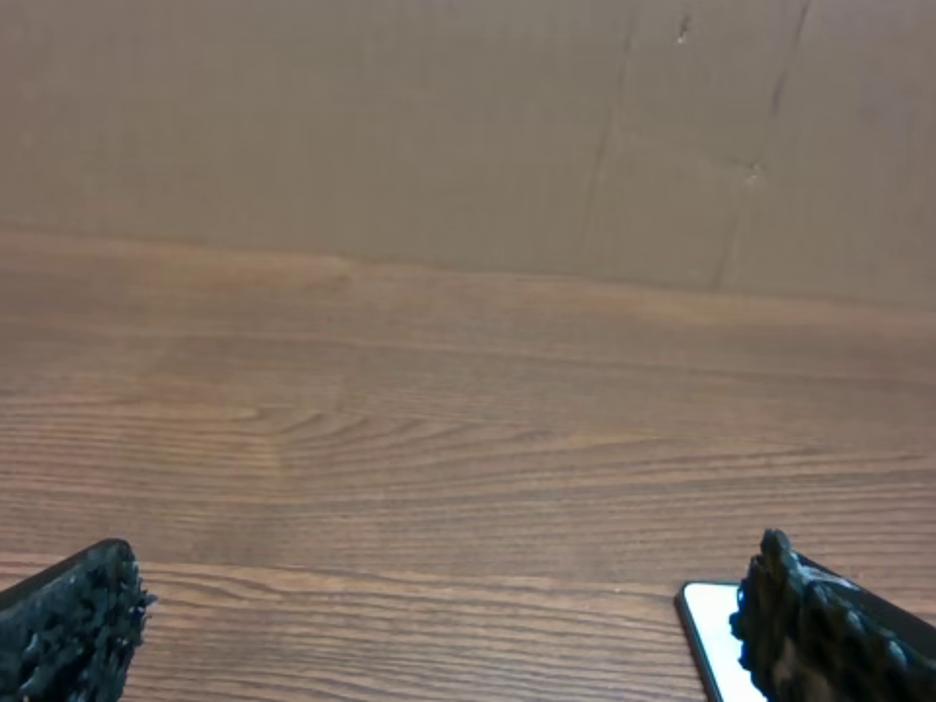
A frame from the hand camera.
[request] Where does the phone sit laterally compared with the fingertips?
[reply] 12.1 cm right
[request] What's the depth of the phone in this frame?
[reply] 29.9 cm
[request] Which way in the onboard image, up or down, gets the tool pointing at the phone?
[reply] down
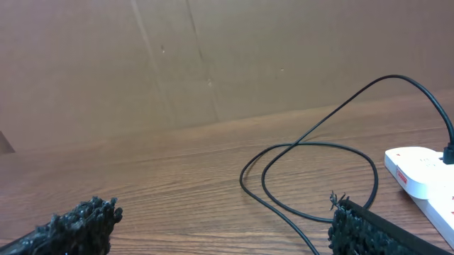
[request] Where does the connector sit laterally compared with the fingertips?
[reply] 24.2 cm right
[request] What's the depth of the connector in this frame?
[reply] 24.8 cm
